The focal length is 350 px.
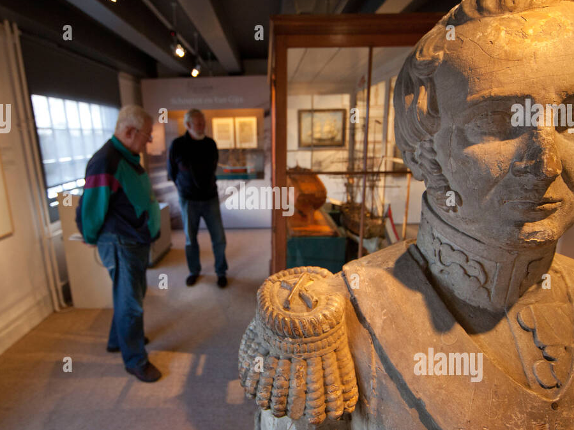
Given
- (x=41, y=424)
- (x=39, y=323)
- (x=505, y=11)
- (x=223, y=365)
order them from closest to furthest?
(x=505, y=11), (x=41, y=424), (x=223, y=365), (x=39, y=323)

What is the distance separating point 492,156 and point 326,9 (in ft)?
11.0

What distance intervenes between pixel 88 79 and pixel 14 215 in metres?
2.23

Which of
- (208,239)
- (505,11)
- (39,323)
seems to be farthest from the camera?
(208,239)

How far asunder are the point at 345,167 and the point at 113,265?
173cm

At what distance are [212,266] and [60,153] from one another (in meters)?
2.36

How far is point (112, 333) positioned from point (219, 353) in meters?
0.94

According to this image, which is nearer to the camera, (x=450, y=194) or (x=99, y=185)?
(x=450, y=194)

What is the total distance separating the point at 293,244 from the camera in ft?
8.20

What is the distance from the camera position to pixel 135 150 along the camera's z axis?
239 centimetres

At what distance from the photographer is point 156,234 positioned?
258 centimetres

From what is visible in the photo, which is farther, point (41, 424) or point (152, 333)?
point (152, 333)

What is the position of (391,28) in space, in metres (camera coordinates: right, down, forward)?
(0.60, -1.09, 2.18)

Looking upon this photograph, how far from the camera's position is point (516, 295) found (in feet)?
3.26

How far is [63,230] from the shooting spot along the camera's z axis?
137 inches

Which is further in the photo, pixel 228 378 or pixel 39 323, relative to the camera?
pixel 39 323

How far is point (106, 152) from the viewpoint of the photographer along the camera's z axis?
2.24 meters

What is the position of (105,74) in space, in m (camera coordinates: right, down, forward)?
(-2.62, -2.00, 4.95)

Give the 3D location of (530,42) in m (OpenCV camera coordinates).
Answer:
(0.50, -0.35, 0.79)

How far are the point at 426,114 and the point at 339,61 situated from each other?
147cm

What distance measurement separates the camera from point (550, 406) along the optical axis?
0.89 metres

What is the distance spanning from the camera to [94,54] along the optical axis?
14.6 feet

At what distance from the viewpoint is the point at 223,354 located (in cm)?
299
